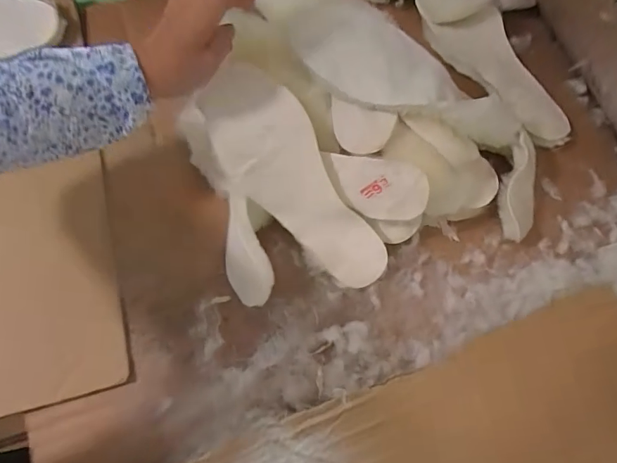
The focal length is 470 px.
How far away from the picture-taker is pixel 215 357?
0.478 metres

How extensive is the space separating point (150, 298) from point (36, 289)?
0.109 meters

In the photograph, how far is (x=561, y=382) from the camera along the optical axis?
44.5cm

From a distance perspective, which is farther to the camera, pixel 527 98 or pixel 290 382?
pixel 527 98

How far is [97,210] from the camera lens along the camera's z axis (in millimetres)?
504

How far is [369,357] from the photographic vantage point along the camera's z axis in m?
0.467

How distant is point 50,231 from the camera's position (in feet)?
1.619

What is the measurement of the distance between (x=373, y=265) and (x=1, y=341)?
0.375 metres

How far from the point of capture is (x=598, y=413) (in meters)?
0.442

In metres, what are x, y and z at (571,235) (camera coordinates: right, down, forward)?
(0.305, 0.005, 0.547)

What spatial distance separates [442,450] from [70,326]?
14.91 inches

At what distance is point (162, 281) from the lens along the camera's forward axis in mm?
510

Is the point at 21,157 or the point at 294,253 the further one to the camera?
the point at 294,253

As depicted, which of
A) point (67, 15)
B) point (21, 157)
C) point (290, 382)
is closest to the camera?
point (21, 157)

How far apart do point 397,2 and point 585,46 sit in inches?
9.64

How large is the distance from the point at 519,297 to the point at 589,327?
0.223 ft

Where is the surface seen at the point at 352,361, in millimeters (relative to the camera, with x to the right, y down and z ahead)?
(44, 130, 471)

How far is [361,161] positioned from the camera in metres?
0.471

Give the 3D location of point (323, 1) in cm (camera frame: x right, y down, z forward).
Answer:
(1.6, -25.0, 51.2)

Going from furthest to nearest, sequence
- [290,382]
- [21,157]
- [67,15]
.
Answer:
[67,15] > [290,382] > [21,157]

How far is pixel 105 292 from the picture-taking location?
1.592ft

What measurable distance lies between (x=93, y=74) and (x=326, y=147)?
0.224 meters
